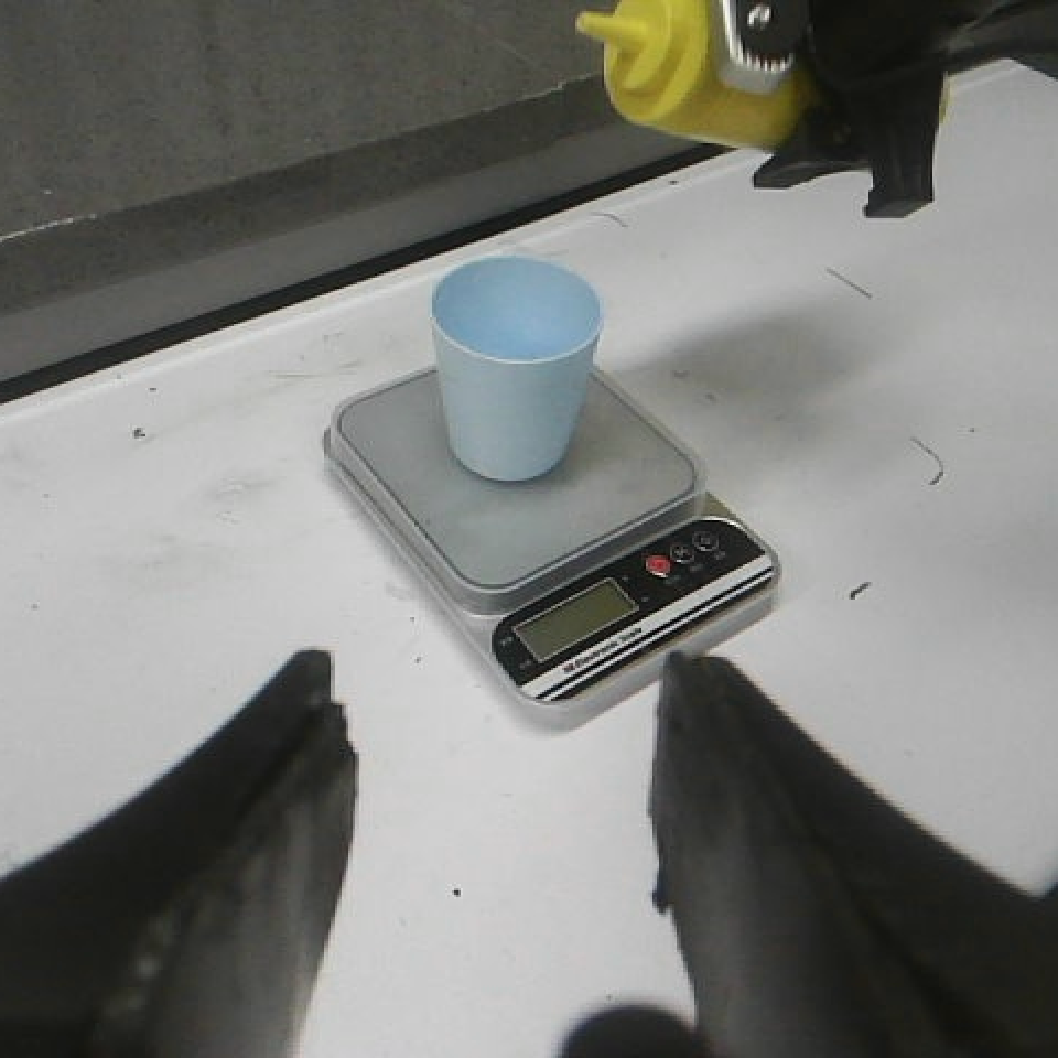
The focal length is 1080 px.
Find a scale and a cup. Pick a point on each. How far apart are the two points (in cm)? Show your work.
Scale: pixel (596, 567), depth ≈ 48.6 cm
Cup: pixel (519, 320), depth ≈ 49.9 cm
Offset in the image plane ≈ 11.8 cm
Depth offset = 49.9 − 48.6 = 1.3 cm
Total distance = √(offset in the image plane² + depth offset²) = √(11.8² + 1.3²) = 11.9 cm
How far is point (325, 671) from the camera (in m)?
0.134
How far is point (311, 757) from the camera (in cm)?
10.0
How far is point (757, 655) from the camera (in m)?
0.484
